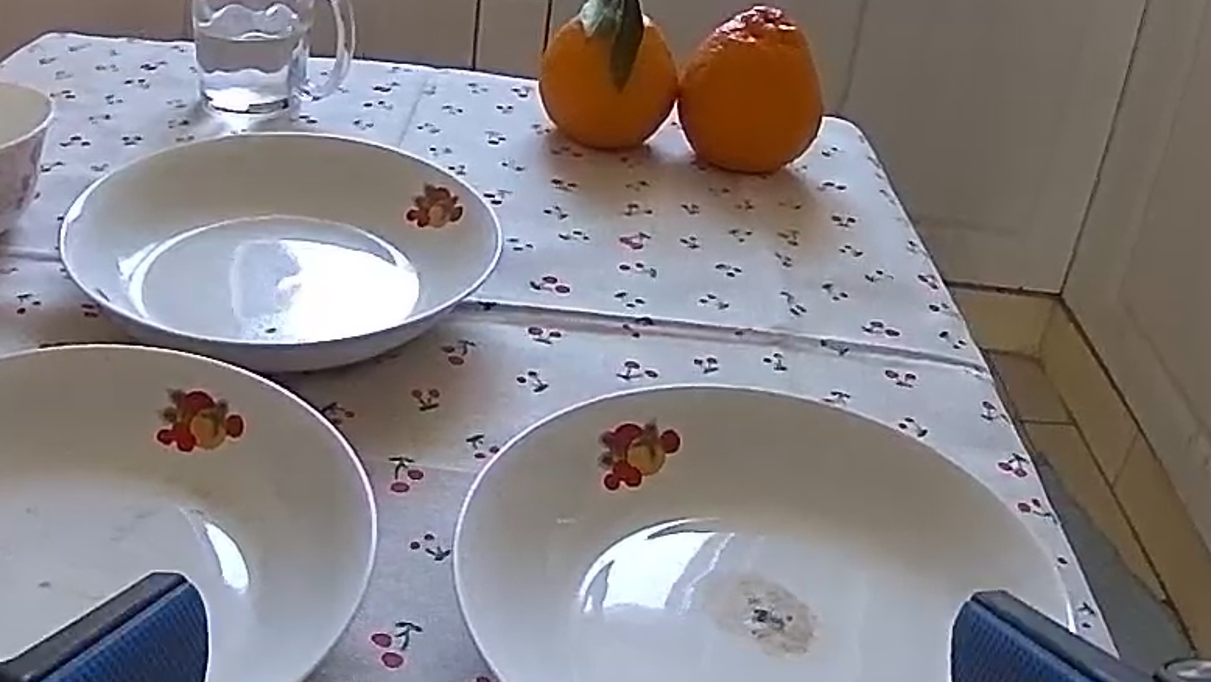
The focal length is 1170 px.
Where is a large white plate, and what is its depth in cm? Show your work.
Pixel: (280, 249)
Edges: (61, 251), (498, 251)
Apparent size = 498 − 61 = 437 px
Real size ≈ 18.1 cm
Depth = focal length × real size / apparent size = 1170 × 18.1 / 437 = 48.5 cm
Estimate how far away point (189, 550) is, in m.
0.335
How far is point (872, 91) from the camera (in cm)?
141.6
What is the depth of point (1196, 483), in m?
1.147
